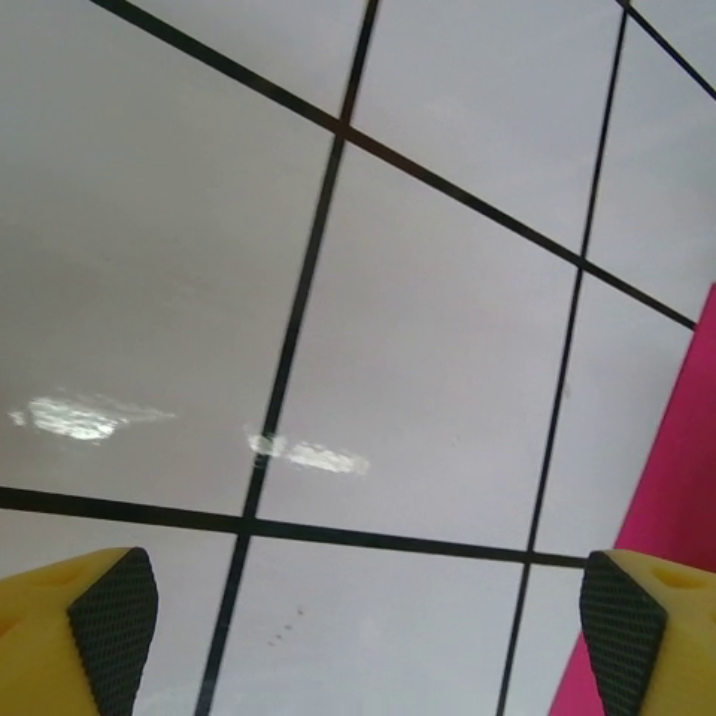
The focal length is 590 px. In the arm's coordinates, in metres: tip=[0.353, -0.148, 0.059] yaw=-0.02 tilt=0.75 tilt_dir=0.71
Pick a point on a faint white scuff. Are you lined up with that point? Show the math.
Faint white scuff: pixel (75, 416)
Spot straight below the gripper: (240, 512)
Offset right in the picture ≈ -0.034 m
Offset up in the picture ≈ 0.023 m
Picture right, in the arm's axes = (cos(yaw), sin(yaw)) = (cos(-0.02), sin(-0.02)) = (1.000, -0.020)
Picture up, in the arm's axes = (-sin(yaw), cos(yaw)) = (0.020, 1.000)
Move = offset right * picture right + offset up * picture up = -0.034 * (1.000, -0.020) + 0.023 * (0.020, 1.000) = (-0.034, 0.024) m
New position = tip + move = (0.353, -0.148) + (-0.034, 0.024) = (0.319, -0.124) m
Distance to move = sqrt((-0.034)^2 + 0.024^2) = 0.042 m
Lined up (within 0.02 m)? 0.042 >= 0.02, so no
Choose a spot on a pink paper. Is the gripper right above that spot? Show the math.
Pink paper: pixel (706, 478)
Spot straight below the gripper: (240, 512)
Offset right in the picture ≈ 0.209 m
Offset up in the picture ≈ -0.015 m (measured parallel to the ground, though from here the point appears above the landing spot)
Picture right, in the arm's axes = (cos(yaw), sin(yaw)) = (cos(-0.02), sin(-0.02)) = (1.000, -0.020)
Picture up, in the arm's axes = (-sin(yaw), cos(yaw)) = (0.020, 1.000)
Move = offset right * picture right + offset up * picture up = 0.209 * (1.000, -0.020) + (-0.015) * (0.020, 1.000) = (0.209, -0.019) m
New position = tip + move = (0.353, -0.148) + (0.209, -0.019) = (0.562, -0.167) m
Distance to move = sqrt(0.209^2 + (-0.019)^2) = 0.210 m
Lined up (within 0.02 m)? 0.210 >= 0.02, so no
